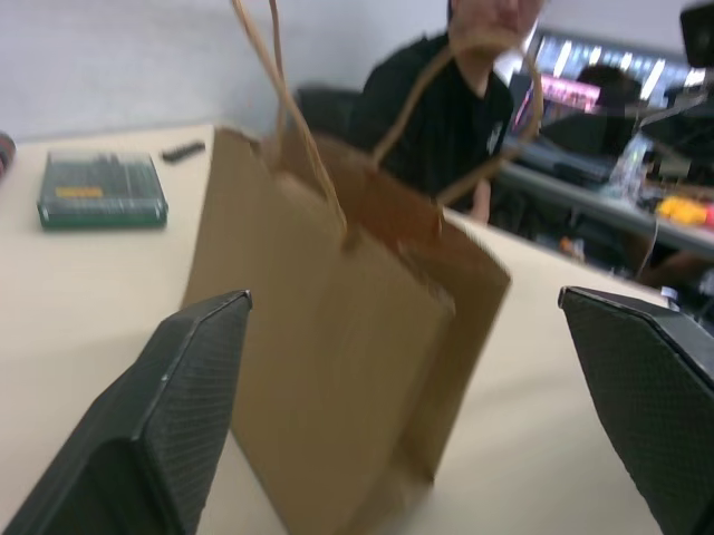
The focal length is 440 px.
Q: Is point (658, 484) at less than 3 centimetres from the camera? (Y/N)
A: N
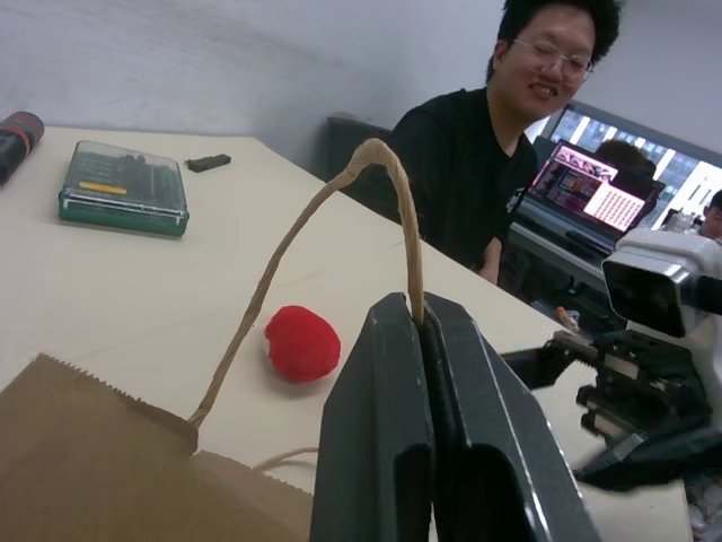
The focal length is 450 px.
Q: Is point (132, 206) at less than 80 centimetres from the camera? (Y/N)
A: Y
